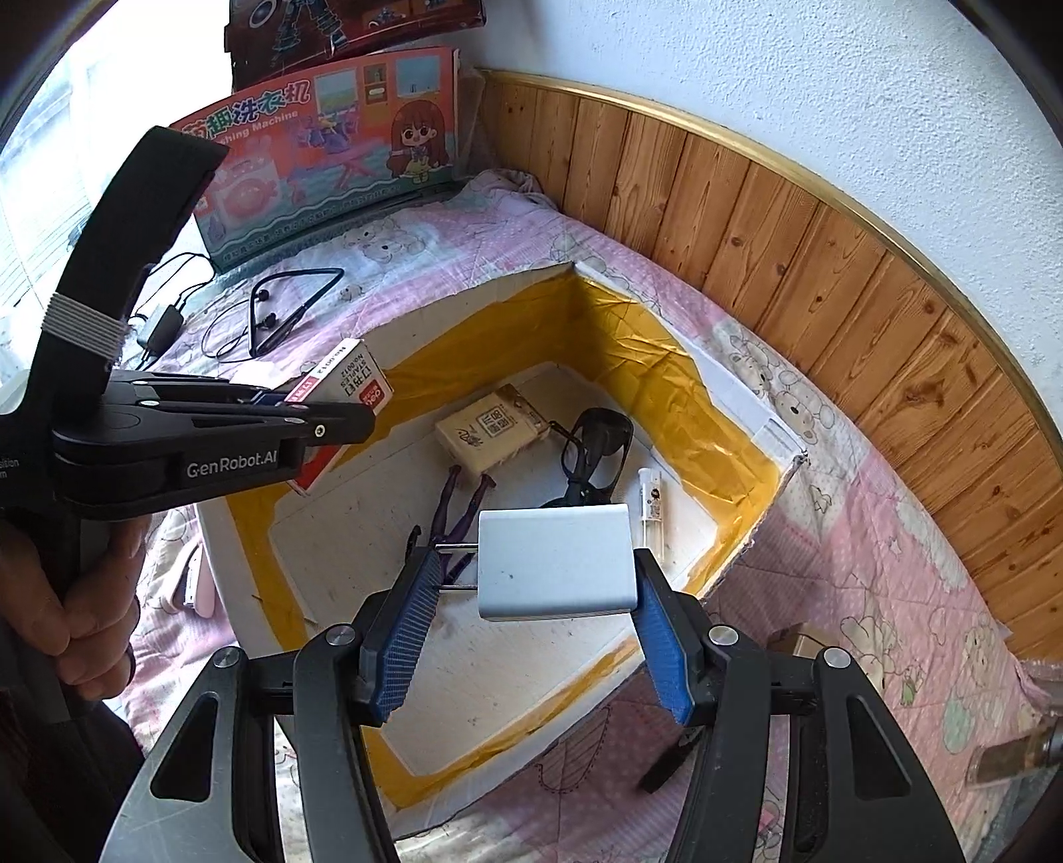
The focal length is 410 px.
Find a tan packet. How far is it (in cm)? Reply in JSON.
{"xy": [492, 432], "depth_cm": 29.1}
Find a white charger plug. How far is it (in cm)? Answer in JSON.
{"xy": [555, 565], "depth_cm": 10.4}
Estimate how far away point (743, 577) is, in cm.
28.9
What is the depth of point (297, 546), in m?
0.235
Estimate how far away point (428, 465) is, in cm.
29.0
